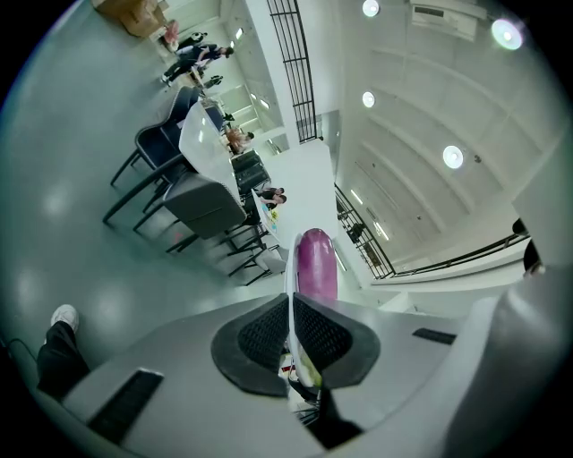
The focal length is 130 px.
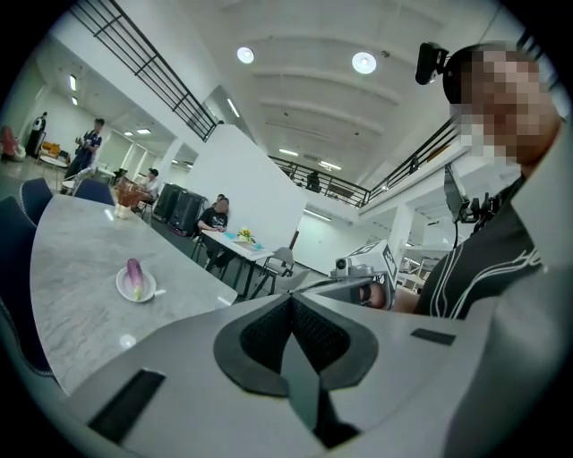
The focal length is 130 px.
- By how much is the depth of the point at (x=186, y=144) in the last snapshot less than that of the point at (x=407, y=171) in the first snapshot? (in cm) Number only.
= 92
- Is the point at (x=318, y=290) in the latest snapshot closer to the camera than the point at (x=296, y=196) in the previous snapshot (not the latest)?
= yep
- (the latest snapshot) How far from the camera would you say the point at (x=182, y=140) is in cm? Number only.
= 310
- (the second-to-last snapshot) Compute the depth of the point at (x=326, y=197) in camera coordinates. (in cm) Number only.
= 398
